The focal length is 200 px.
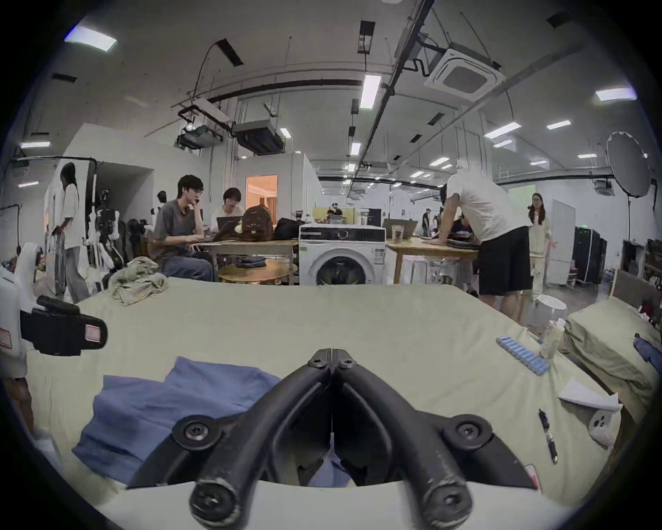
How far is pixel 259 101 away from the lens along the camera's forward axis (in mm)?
4637

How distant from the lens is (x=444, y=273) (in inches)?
86.41

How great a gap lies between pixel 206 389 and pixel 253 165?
6852mm

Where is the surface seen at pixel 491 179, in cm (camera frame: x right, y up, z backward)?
(519.3, 277.3, -452.2)

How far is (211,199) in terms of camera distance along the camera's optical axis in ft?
16.76

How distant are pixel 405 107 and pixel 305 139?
13.725ft

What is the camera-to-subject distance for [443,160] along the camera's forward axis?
19.071 feet

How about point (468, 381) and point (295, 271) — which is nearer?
point (468, 381)

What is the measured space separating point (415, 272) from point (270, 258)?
1836 mm

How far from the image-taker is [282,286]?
0.94m

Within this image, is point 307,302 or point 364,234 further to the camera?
point 364,234

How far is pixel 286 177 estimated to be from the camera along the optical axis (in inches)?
226.69

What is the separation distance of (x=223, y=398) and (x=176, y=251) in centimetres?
161.6

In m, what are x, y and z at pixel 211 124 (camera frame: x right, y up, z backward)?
(-3.434, 4.033, -3.984)

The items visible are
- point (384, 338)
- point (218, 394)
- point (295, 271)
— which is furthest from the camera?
point (295, 271)

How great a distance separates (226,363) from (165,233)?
1.46 meters

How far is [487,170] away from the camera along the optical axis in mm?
4489

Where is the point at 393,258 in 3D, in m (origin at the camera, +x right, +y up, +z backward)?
(0.453, 0.050, -1.366)

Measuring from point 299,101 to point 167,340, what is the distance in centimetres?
724.7

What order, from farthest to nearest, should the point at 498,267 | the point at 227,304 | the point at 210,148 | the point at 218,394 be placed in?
the point at 210,148, the point at 498,267, the point at 227,304, the point at 218,394

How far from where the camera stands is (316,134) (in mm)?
6833

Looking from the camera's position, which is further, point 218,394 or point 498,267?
point 498,267

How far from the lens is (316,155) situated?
764.6 cm
